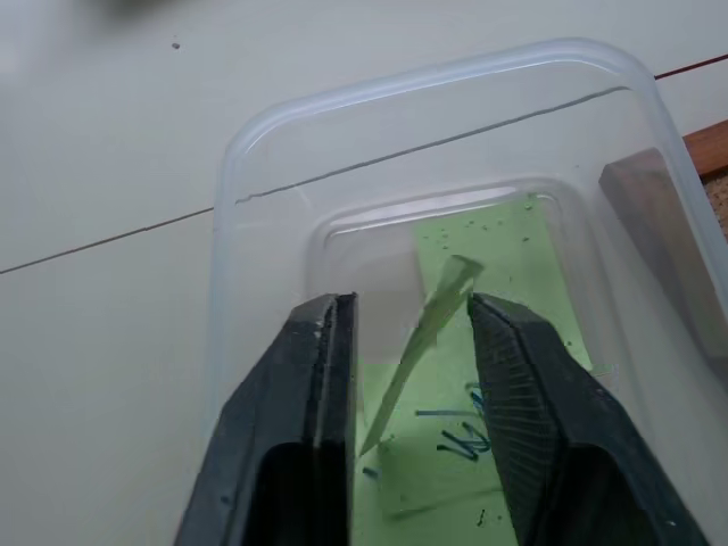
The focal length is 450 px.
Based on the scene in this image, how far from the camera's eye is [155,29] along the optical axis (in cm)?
25.1

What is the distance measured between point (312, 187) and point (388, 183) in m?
0.03

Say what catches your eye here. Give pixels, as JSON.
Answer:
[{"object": "green note", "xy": [427, 329]}, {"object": "clear box", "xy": [261, 147]}]

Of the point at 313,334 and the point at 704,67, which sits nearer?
the point at 313,334

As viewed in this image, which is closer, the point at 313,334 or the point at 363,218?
the point at 313,334

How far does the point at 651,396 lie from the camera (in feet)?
0.45

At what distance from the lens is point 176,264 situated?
192 mm

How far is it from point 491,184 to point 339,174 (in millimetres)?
61

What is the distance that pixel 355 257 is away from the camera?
6.92 inches

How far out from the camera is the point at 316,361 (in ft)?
0.22

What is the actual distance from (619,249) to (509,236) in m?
0.04

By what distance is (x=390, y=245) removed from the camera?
17.4 cm

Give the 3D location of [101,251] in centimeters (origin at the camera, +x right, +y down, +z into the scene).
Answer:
(-12.1, -1.1, 20.5)

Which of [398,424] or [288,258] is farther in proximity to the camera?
[288,258]

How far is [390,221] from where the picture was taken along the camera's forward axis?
176mm

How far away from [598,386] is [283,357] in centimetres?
4.7

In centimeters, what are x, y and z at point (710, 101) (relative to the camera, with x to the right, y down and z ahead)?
(12.7, -6.4, 16.2)

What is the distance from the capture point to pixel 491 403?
88 mm
